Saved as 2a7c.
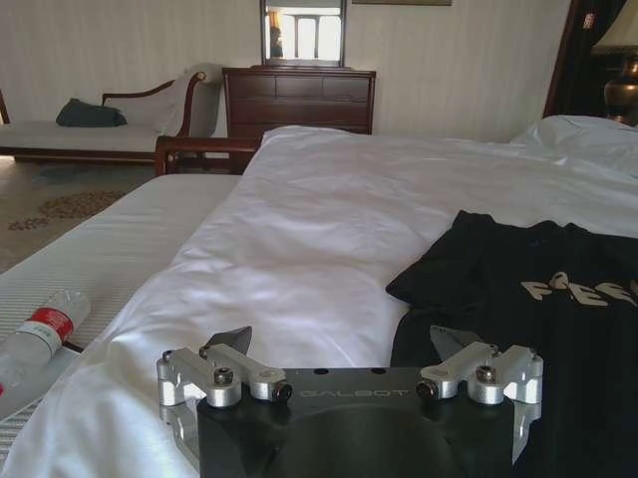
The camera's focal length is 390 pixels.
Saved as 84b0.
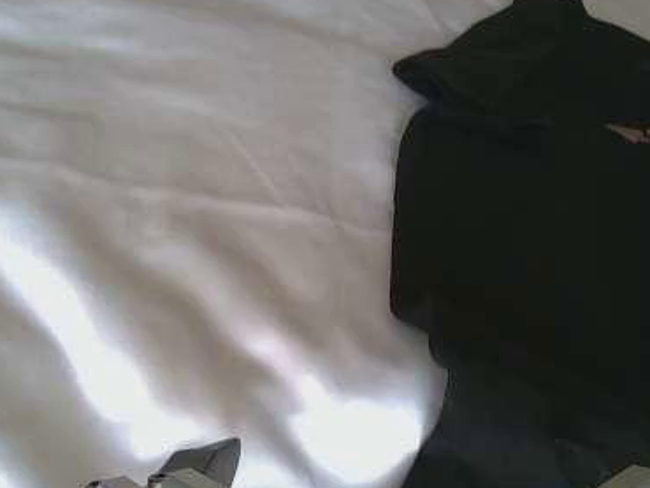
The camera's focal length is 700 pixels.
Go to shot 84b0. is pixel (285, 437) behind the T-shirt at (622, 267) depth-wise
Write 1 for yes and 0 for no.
0
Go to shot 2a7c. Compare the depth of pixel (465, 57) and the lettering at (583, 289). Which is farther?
Pixel (465, 57), by depth.
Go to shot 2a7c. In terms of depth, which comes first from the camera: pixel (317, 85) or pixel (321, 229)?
It looks like pixel (321, 229) is nearer.
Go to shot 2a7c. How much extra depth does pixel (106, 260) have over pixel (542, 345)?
51.0 centimetres more distance.
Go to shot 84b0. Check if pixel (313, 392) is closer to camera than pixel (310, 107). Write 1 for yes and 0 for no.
1
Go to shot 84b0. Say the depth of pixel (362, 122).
Roughly 39.3 centimetres.
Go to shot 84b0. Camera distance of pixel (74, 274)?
Pixel (74, 274) sits about 26.4 centimetres away.
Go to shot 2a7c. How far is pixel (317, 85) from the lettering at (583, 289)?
Roughly 275.3 centimetres.
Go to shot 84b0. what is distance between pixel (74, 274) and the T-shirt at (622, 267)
The distance is about 26.7 centimetres.
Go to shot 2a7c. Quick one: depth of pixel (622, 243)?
It's roughly 62.5 centimetres from the lens.
